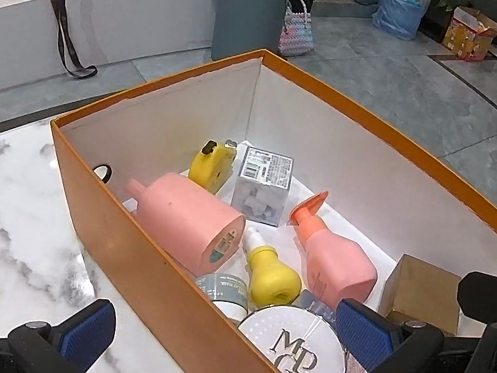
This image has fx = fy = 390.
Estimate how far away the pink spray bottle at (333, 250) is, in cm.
31.1
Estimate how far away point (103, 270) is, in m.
0.293
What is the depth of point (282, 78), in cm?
34.3
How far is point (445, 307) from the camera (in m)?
0.257
